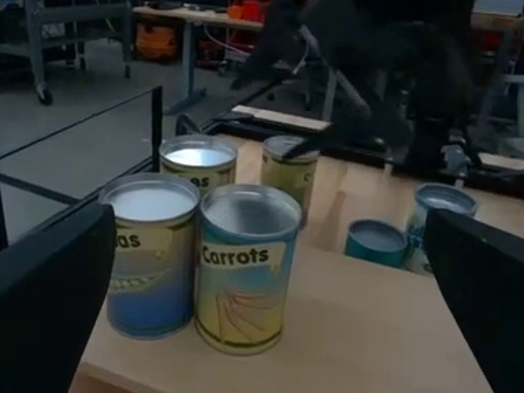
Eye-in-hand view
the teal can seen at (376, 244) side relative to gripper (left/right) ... right
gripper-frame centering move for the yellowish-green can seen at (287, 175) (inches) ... 1.7 right and 5.6 down
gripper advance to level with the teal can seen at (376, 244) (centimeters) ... 31.3
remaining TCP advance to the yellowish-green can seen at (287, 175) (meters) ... 0.379
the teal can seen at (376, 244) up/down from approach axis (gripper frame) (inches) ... 7.6 down
